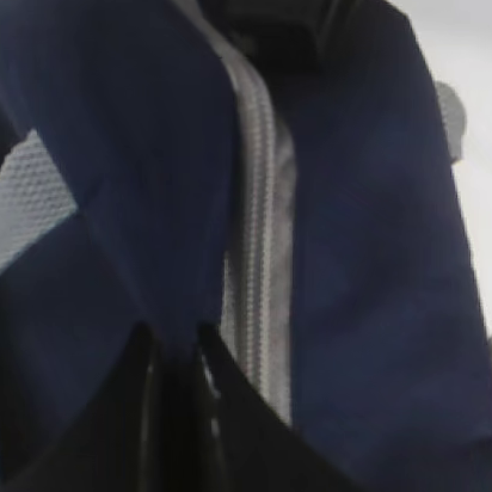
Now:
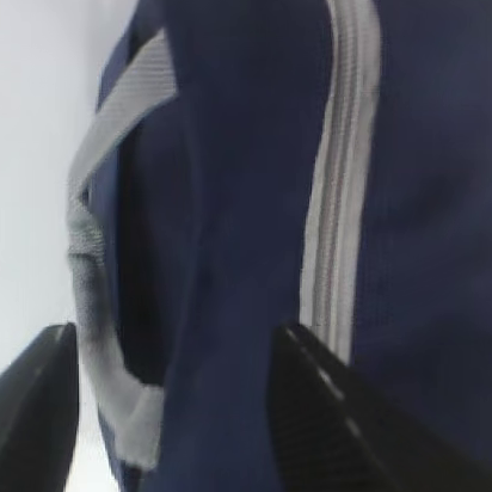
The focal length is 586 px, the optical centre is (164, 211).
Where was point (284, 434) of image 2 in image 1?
on the gripper
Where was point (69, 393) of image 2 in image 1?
on the gripper
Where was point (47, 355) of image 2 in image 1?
on the gripper
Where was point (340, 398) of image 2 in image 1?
on the gripper
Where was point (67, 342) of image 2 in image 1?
on the gripper
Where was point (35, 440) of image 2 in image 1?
on the gripper
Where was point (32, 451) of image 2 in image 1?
on the gripper
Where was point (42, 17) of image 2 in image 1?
out of view
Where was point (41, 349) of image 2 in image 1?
on the gripper
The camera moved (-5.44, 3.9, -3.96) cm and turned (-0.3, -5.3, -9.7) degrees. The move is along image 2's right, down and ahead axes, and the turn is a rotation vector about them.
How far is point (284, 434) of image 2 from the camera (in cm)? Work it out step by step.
In image 1: it moves with the camera, so can't triangulate
Depth by eye ≈ 10.6 cm
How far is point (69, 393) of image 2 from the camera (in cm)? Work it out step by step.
In image 1: it moves with the camera, so can't triangulate
Depth by eye ≈ 11.0 cm
